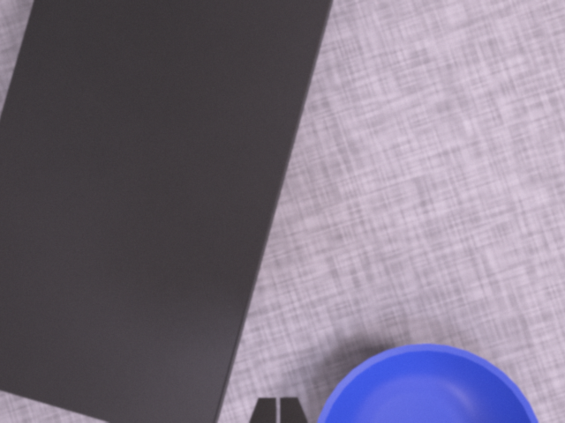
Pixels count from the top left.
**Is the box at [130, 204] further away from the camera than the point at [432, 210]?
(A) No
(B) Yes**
(A) No

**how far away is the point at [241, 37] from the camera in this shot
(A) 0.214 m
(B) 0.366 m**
(A) 0.214 m

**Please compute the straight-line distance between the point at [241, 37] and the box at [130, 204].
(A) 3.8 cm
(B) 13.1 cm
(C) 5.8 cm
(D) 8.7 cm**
(D) 8.7 cm

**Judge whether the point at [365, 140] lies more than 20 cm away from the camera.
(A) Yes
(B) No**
(A) Yes

